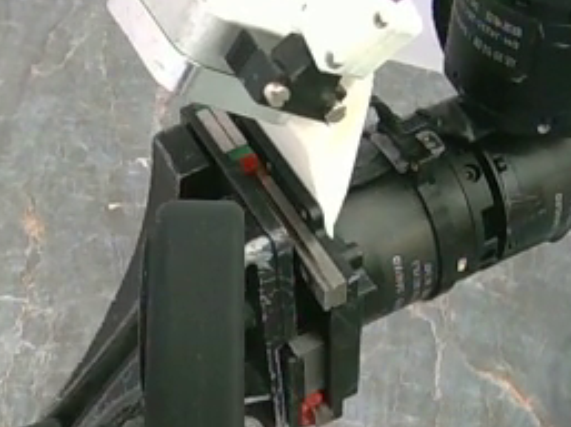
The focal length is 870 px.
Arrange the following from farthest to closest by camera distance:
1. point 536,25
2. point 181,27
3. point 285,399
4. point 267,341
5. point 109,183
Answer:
point 109,183
point 285,399
point 267,341
point 536,25
point 181,27

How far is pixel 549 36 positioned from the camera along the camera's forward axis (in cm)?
22.8

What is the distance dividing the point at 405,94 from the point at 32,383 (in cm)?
38.0

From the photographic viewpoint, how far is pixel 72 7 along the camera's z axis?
2.421 ft

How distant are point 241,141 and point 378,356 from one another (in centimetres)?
32.5

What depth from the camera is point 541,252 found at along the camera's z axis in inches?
24.70

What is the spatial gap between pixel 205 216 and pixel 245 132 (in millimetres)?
136

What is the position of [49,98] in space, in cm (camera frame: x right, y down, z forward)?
(-17.9, -8.6, 66.2)

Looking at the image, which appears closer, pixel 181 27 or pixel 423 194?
pixel 181 27

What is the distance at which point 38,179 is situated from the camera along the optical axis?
60.6 centimetres

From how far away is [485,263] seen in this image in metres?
0.282

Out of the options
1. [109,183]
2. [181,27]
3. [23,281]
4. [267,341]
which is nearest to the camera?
[181,27]

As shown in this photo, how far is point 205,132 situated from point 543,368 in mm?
381

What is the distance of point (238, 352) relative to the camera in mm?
108

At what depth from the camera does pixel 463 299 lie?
1.932 feet

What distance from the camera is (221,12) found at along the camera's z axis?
19.0cm

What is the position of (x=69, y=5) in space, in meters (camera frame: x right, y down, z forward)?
(-0.181, -0.172, 0.740)

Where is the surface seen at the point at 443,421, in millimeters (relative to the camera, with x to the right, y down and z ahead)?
(94, 125, 523)

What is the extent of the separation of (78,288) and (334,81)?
0.377 meters

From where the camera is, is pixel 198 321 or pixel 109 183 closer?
pixel 198 321

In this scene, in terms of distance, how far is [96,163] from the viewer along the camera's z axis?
62.4 centimetres

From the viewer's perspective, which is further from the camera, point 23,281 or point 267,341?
point 23,281

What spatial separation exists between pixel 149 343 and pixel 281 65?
105 mm
